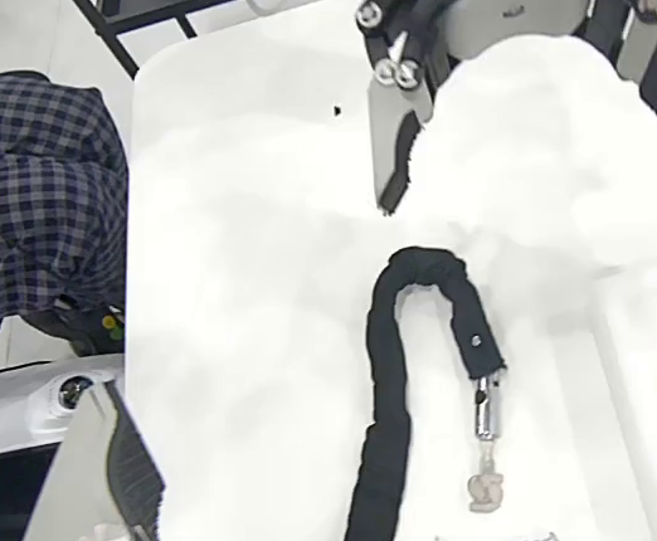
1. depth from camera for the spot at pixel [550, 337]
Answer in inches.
Around 16.7 in.
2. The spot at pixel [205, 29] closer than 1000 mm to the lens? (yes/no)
No
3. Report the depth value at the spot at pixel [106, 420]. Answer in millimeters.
Looks like 114 mm.
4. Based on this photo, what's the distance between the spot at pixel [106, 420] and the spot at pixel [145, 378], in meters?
approx 0.424 m
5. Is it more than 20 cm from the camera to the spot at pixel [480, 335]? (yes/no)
Yes
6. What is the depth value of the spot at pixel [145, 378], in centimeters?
It's roughly 51.8 cm from the lens.
